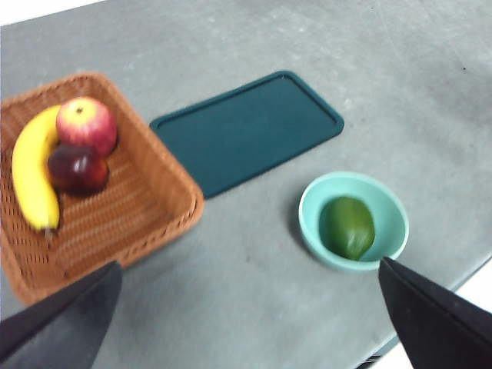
Find the displacement vector from the gripper fingertips to the avocado, in cm, with components along the camera axes, x forward, y right, z down.
Answer:
(27.5, 10.7, 1.0)
Give the coordinates of the banana relative to where the fingertips meet when the gripper is closed, in cm, camera axes x forward, y right, z down.
Answer:
(30.5, -26.3, -8.2)
